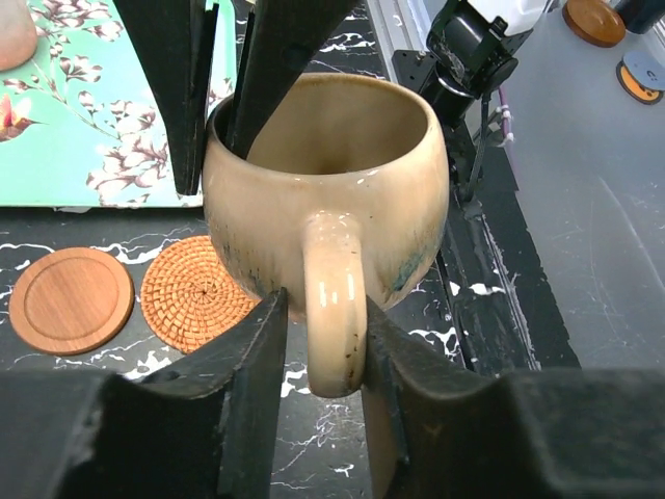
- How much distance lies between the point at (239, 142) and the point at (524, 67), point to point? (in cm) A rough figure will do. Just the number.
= 60
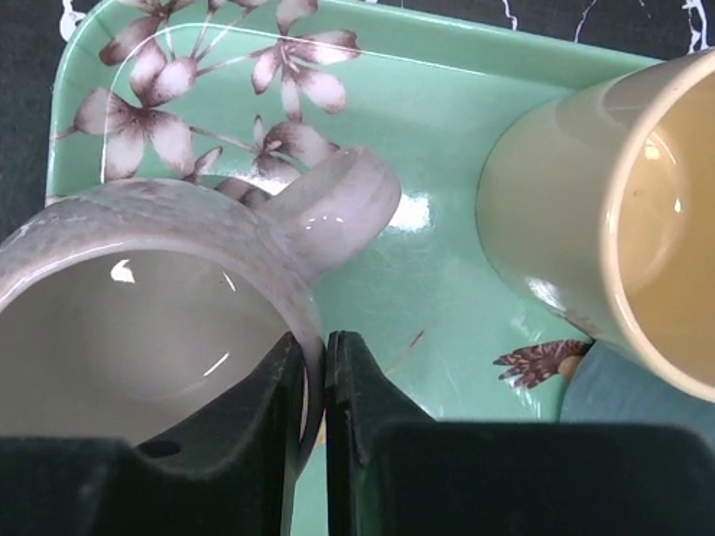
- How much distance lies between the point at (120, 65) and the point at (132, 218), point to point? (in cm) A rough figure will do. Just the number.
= 10
